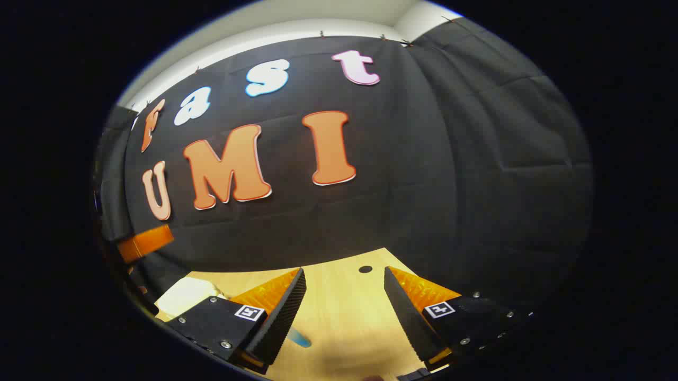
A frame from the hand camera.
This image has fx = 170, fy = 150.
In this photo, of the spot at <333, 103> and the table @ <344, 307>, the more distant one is the spot at <333, 103>.
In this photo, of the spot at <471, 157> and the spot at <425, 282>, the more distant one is the spot at <471, 157>.
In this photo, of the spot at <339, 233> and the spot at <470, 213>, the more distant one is the spot at <339, 233>.
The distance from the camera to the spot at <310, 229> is 64 cm.
